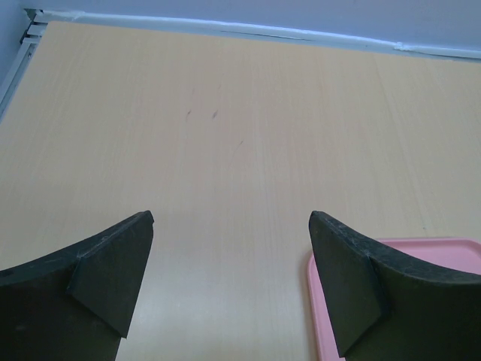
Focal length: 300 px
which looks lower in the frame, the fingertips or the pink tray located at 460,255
In the frame, the pink tray located at 460,255 appears lower than the fingertips.
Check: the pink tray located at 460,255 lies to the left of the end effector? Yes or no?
No
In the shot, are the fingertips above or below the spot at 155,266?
In the shot, the fingertips are above the spot at 155,266.
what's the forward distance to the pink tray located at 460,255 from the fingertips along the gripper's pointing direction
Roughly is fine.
6 centimetres along the approach axis.
